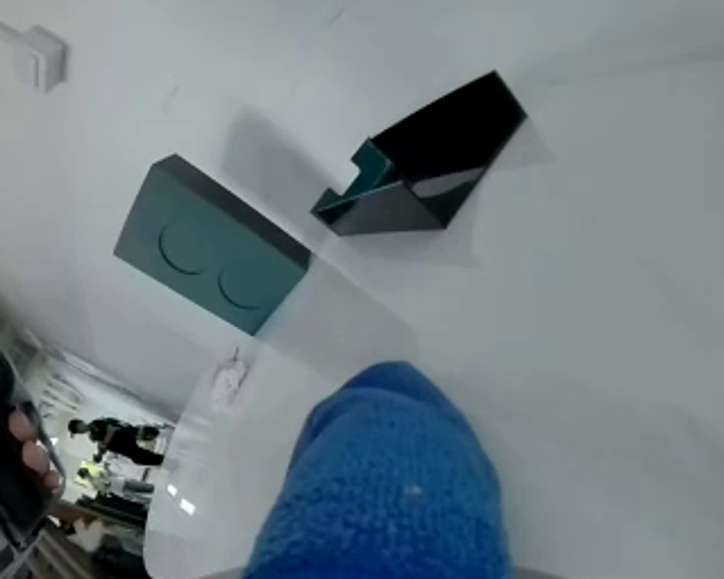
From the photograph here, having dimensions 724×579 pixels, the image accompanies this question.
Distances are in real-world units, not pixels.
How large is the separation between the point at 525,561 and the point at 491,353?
0.293 feet

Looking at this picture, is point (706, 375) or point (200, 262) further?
point (200, 262)

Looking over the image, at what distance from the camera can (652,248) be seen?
11.4cm

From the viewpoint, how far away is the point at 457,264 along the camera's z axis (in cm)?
21.3

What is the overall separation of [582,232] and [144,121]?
662 millimetres

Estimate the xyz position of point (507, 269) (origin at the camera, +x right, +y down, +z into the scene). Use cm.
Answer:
(7.5, -1.3, 17.4)

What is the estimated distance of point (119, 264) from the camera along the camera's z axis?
95.5 centimetres

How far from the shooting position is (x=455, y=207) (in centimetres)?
24.8

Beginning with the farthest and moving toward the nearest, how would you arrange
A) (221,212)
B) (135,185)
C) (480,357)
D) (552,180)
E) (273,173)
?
(135,185)
(273,173)
(221,212)
(552,180)
(480,357)

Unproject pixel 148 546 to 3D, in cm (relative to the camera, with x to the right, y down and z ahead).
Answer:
(-38.8, 41.2, 43.0)

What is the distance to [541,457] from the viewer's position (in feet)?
0.317

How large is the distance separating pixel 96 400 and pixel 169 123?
15.804 ft

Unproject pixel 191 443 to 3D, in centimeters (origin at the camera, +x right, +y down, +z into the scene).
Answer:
(-29.4, 24.3, 50.4)

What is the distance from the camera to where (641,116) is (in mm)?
168

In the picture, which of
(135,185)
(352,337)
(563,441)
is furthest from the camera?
(135,185)

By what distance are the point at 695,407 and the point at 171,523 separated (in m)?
0.575

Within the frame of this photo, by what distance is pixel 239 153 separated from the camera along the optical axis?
21.68 inches

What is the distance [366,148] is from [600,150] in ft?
1.062

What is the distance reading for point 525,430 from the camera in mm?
108

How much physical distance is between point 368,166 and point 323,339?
0.863 feet

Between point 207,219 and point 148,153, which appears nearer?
point 207,219

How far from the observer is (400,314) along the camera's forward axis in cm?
22.7

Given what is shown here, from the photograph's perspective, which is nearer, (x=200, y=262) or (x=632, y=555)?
(x=632, y=555)
